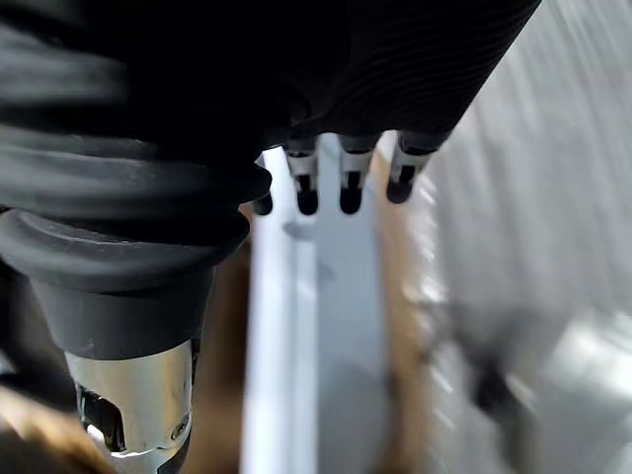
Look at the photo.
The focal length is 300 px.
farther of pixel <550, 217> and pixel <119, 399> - pixel <550, 217>
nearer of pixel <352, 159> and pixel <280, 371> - pixel <352, 159>
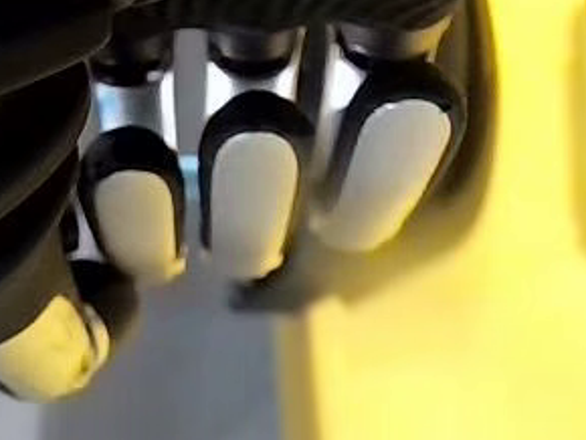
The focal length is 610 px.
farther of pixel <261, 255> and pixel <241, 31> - pixel <261, 255>
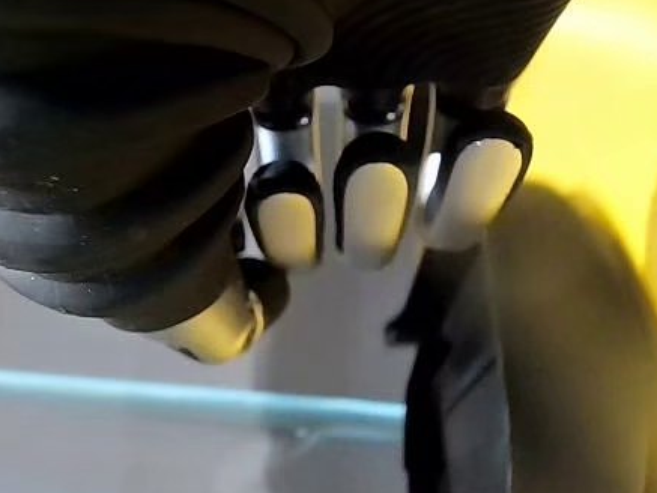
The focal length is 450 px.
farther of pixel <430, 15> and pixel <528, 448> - pixel <528, 448>
